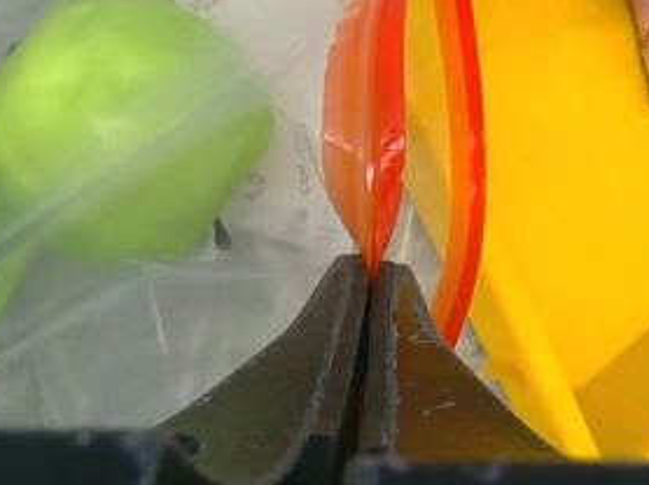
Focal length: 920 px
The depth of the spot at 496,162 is 16.0 in.
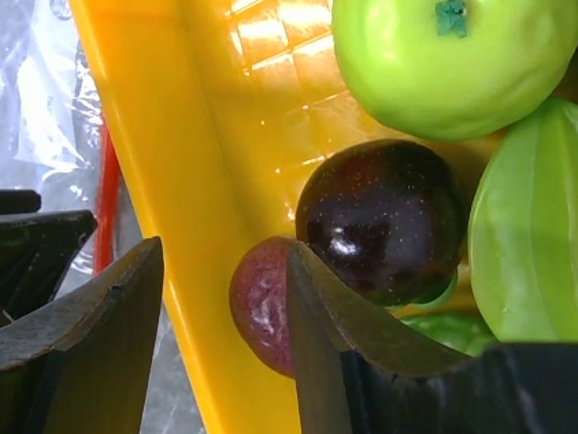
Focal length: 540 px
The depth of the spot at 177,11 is 10.8 in.
